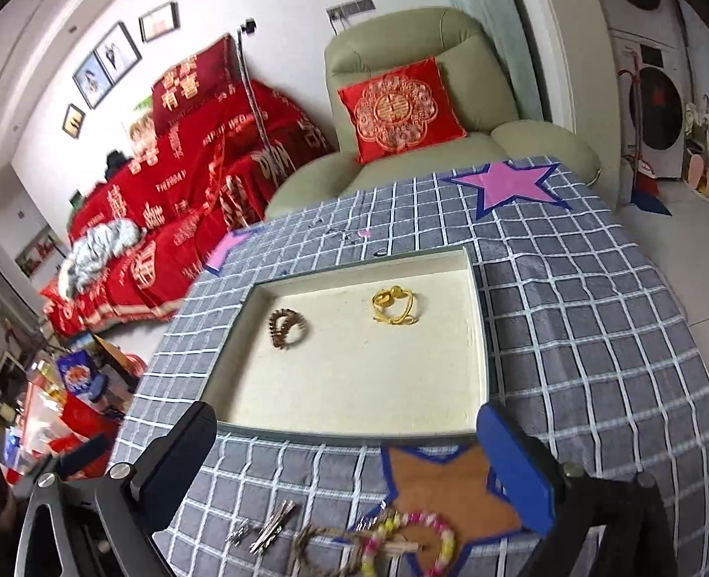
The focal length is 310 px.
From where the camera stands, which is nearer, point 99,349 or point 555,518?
point 555,518

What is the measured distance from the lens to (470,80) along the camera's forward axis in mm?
939

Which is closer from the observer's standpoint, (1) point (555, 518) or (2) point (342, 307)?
(1) point (555, 518)

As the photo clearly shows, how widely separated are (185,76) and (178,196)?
769 millimetres

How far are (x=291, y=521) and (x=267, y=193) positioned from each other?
40.72 inches

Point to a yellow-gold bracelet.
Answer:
[394,303]

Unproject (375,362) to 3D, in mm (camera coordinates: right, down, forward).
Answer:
(20, 71, 294)

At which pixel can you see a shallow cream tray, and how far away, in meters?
[477,325], 0.262 meters

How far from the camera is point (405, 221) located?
46.5 centimetres

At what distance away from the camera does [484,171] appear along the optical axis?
0.509 metres

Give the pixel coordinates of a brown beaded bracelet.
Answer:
[287,327]

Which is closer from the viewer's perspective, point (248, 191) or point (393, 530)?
point (393, 530)

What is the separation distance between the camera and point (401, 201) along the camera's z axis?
51.7cm

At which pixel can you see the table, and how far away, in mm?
(605, 325), 227 mm

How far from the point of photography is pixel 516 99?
3.179 feet

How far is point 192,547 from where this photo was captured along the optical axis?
7.63 inches

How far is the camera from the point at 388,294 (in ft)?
1.141

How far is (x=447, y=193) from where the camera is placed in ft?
1.602

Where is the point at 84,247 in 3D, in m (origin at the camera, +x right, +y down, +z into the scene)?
(-1.900, -0.347, 1.551)

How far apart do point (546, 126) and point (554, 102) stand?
44.6 centimetres

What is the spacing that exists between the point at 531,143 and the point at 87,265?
2.563m
